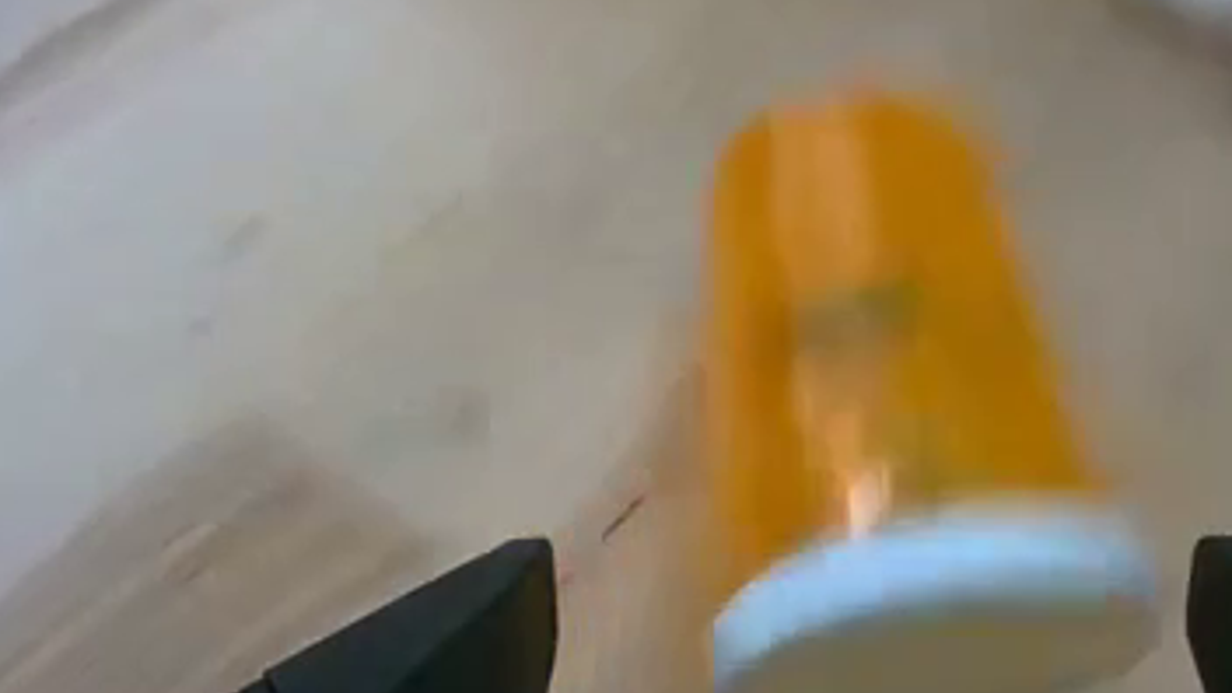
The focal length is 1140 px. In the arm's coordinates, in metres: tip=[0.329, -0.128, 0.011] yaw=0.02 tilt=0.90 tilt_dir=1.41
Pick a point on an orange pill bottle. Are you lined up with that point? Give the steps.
Orange pill bottle: pixel (929, 551)
Where the gripper would land, going straight down: (884, 579)
Offset right in the image ≈ 0.000 m
Offset up in the image ≈ -0.001 m
Image right, in the arm's axes = (cos(yaw), sin(yaw)) = (cos(0.02), sin(0.02)) = (1.000, 0.020)
Image up, in the arm's axes = (-sin(yaw), cos(yaw)) = (-0.020, 1.000)
Move = offset right × image right + offset up × image up = 0.000 × (1.000, 0.020) + (-0.001) × (-0.020, 1.000) = (0.000, -0.001) m
Goal = tip + move = (0.329, -0.128) + (0.000, -0.001) = (0.329, -0.129) m
Distance to move = √(0.000² + (-0.001)²) = 0.001 m
Lined up (within 0.02 m)? 0.001 < 0.02, so yes
